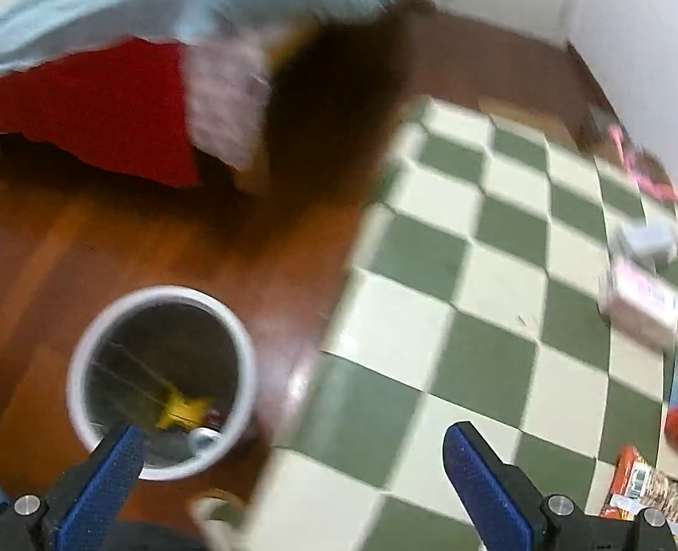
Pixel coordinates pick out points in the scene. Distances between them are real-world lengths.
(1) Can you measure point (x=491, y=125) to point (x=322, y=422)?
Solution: about 41.9 cm
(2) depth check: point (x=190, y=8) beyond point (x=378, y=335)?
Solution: yep
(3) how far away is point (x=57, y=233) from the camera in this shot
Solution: about 89.3 cm
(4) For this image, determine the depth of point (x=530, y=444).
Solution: about 23.4 cm
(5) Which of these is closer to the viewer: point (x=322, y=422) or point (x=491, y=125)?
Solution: point (x=322, y=422)
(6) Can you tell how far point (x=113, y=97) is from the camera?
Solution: about 69.7 cm
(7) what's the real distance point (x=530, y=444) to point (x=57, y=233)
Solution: about 119.0 cm
